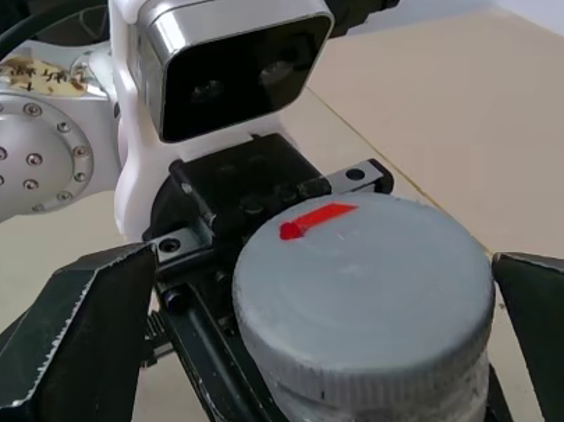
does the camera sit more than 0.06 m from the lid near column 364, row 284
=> yes
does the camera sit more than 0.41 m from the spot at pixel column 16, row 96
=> no
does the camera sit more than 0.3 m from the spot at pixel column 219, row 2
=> no
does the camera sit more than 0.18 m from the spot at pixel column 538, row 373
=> no
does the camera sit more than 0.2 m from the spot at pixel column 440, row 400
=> no
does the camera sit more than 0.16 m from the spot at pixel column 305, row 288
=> no
